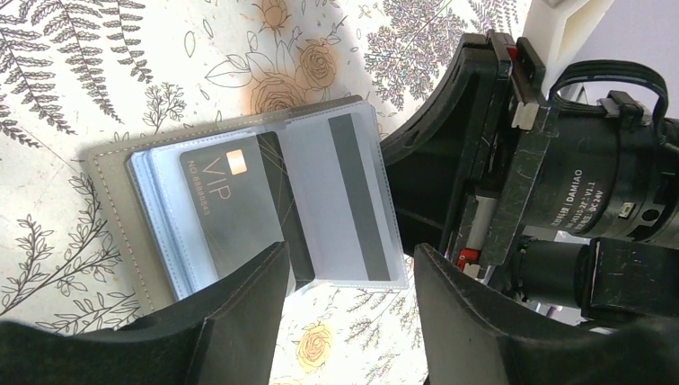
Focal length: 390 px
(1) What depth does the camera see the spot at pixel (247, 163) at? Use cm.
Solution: 20 cm
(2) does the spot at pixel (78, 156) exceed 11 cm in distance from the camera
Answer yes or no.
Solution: yes
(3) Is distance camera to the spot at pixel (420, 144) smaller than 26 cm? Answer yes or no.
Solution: yes
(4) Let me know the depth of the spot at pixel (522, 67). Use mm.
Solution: 148 mm
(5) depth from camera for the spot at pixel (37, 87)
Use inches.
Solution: 6 in
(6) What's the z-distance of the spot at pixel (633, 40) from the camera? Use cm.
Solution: 45 cm
